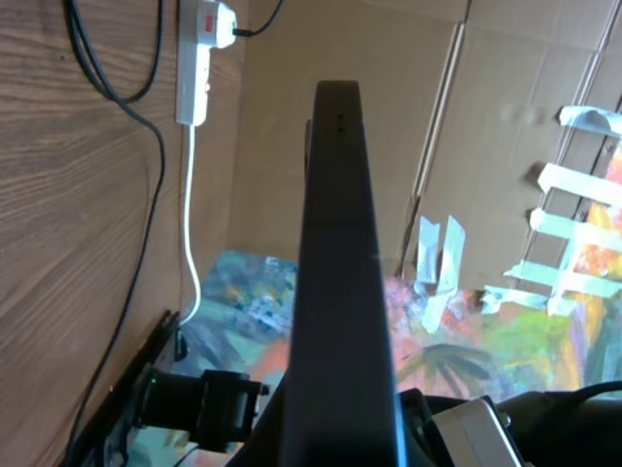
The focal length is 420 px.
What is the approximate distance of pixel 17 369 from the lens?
1.049ft

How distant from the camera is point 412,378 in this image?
1.218m

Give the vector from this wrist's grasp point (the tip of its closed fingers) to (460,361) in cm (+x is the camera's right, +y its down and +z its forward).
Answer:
(42.8, 33.6, 109.4)

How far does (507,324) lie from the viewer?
3.725 feet

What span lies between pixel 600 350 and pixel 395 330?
0.606 m

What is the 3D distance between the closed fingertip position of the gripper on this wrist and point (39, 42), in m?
0.308

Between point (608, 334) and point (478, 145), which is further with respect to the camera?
point (608, 334)

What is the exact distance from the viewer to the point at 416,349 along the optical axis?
1179 mm

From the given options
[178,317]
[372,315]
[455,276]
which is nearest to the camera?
[372,315]

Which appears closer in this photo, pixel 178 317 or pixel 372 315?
pixel 372 315

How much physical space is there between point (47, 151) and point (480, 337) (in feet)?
3.715

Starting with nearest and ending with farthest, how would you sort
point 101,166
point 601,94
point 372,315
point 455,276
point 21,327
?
point 372,315, point 21,327, point 101,166, point 601,94, point 455,276

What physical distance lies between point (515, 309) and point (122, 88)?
3.542ft

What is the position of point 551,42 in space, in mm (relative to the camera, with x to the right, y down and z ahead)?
(516, -410, 863)

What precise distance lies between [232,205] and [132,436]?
61.0 cm

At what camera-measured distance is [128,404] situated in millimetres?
486

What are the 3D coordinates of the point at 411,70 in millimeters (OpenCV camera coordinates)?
(219, -353, 900)

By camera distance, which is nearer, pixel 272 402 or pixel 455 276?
pixel 272 402

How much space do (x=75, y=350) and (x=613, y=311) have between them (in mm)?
1275

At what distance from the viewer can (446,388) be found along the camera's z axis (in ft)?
4.027

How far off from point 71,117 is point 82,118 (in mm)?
14

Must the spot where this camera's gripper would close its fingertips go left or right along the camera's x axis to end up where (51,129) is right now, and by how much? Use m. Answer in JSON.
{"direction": "left", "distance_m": 0.191}

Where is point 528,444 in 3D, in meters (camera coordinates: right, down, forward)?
(0.126, 0.122, 0.234)

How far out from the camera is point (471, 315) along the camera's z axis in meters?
1.130

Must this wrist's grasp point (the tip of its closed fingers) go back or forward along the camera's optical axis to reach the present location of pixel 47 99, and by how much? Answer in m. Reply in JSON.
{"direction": "forward", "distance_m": 0.208}

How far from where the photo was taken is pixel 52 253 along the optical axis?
33.9 centimetres

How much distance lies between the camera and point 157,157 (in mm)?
519
